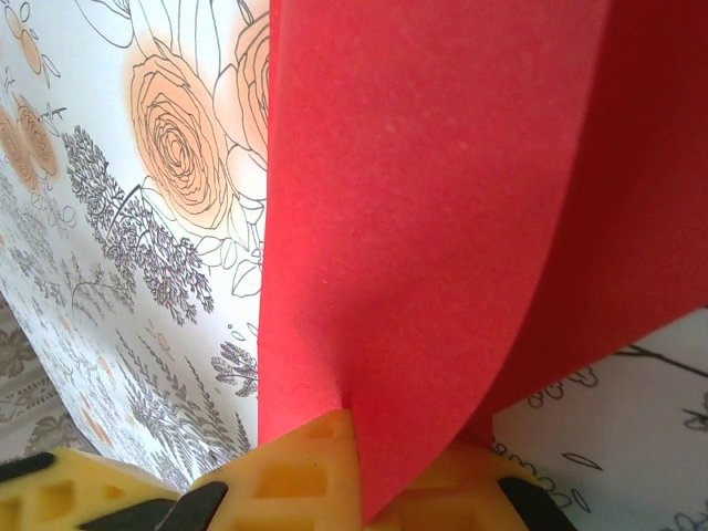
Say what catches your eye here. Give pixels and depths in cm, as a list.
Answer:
- red paper sheet [444, 199]: 5.4 cm

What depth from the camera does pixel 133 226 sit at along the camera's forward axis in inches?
5.26

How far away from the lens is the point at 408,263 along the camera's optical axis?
0.06 m

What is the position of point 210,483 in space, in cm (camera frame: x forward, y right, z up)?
(6.1, -2.1, -3.1)

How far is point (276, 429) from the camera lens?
11.3cm

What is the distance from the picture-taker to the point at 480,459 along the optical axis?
2.65 inches

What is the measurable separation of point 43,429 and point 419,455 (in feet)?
2.35

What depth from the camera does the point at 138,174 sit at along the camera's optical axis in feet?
0.38

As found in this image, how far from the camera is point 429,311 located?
62 mm

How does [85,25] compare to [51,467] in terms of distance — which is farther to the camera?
[51,467]

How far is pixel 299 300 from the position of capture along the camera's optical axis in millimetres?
83

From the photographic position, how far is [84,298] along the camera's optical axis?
0.716ft

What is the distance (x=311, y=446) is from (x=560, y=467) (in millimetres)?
39

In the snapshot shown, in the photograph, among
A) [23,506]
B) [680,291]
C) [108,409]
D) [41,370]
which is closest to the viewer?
[680,291]

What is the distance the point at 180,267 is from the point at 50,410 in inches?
25.18

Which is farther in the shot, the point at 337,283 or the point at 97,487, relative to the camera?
the point at 97,487

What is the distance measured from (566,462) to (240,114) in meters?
0.08

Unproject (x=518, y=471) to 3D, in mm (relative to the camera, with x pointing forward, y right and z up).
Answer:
(64, 24, -31)
